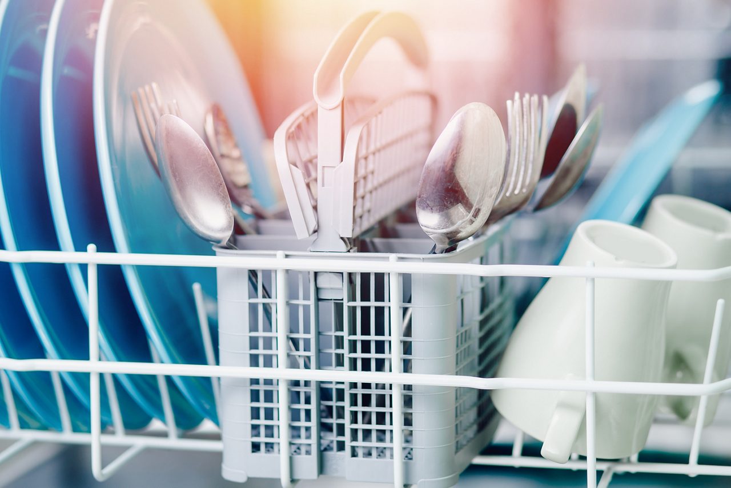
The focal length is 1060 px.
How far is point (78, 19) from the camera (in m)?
0.561
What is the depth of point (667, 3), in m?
0.833
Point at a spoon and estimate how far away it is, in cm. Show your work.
Pixel: (201, 193)
Edges: (159, 119), (302, 367)
Span in pixels = sqrt((302 - 159)**2 + (367 - 119)**2) = 286 px
Actual span ~ 13.7 cm
Distance from the camera = focal length * actual span / span in pixels = 1060 * 13.7 / 286 = 50.8 cm
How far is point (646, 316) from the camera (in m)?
0.507
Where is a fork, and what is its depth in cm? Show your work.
Pixel: (149, 122)
Edges: (135, 91), (245, 234)
Span in pixels = sqrt((245 - 135)**2 + (234 - 91)**2) = 180 px
Actual span ~ 9.7 cm
Distance from the camera = focal length * actual span / span in pixels = 1060 * 9.7 / 180 = 57.1 cm
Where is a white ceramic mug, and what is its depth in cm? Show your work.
Pixel: (613, 345)
Edges: (553, 459), (630, 227)
Span in pixels = sqrt((630 - 553)**2 + (459 - 227)**2) = 244 px
Actual span ~ 11.9 cm
Distance from the camera = focal length * actual span / span in pixels = 1060 * 11.9 / 244 = 51.7 cm
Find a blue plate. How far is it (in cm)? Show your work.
Pixel: (650, 156)
Edges: (583, 220), (713, 80)
Span in pixels = sqrt((713 - 583)**2 + (220 - 80)**2) = 191 px
Actual span ~ 12.4 cm
Distance from the camera = focal length * actual span / span in pixels = 1060 * 12.4 / 191 = 68.8 cm
